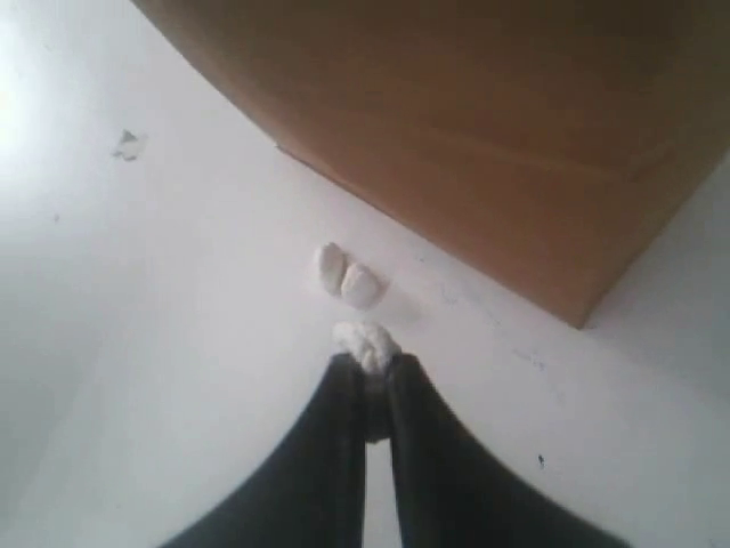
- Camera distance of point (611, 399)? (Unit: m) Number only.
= 0.264
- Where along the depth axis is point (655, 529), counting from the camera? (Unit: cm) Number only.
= 24.1
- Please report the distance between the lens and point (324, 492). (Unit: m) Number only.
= 0.070
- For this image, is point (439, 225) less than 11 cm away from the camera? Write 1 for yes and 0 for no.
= 0
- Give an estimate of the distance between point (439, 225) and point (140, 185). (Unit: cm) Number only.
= 22.1
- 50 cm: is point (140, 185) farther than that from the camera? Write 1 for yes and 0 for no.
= 0
